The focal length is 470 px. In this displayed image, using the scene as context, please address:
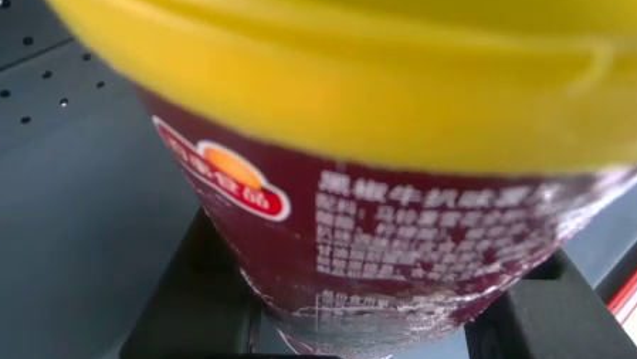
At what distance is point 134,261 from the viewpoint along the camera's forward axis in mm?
265

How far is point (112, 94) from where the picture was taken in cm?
31.4

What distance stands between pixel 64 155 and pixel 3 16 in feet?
0.295

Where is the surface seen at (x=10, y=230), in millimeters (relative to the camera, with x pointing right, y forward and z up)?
(-178, 266, -29)

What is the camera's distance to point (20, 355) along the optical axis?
237mm

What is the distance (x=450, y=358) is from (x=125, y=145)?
0.229 m

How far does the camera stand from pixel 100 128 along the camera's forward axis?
30.4cm

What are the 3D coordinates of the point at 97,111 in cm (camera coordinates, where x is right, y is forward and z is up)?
(-15.0, 31.1, 4.6)

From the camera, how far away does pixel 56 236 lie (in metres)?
0.268

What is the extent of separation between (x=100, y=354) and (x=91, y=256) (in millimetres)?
55

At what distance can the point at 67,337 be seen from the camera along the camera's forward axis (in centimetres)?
24.4

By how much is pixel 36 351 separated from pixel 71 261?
0.048 m

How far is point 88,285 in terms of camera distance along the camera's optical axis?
257 millimetres

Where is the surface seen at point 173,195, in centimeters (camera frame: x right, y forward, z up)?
(-8.8, 28.3, -0.9)

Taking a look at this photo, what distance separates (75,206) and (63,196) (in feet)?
0.037

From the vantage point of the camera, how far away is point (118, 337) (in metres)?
0.246

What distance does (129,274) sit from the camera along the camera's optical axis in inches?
10.32

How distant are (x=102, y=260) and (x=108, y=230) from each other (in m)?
0.018
